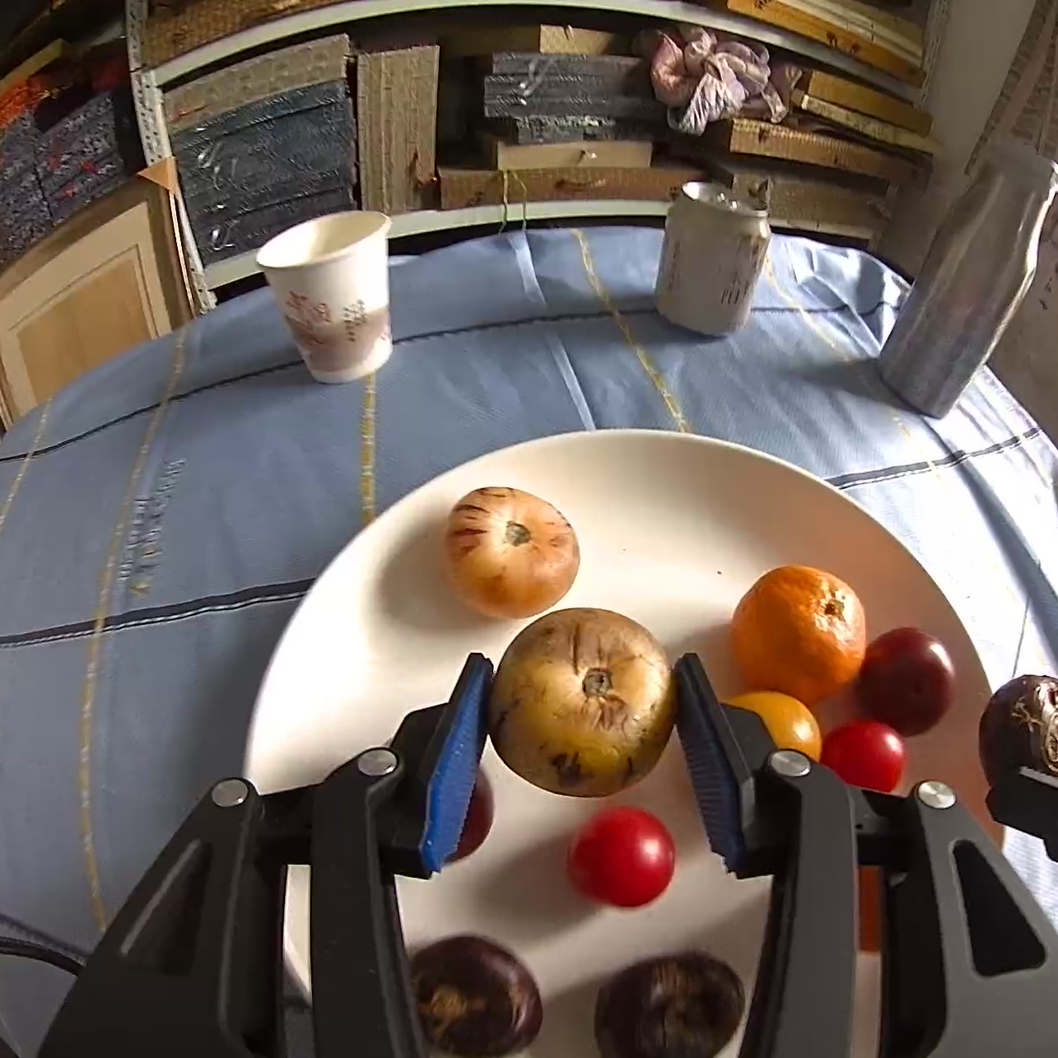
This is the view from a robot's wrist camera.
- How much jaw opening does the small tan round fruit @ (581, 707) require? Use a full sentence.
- In reality, the small tan round fruit @ (581, 707) is 4.0 cm wide.
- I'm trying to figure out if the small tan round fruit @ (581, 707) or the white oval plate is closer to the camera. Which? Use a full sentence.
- Of the small tan round fruit @ (581, 707) and the white oval plate, the camera is closer to the small tan round fruit.
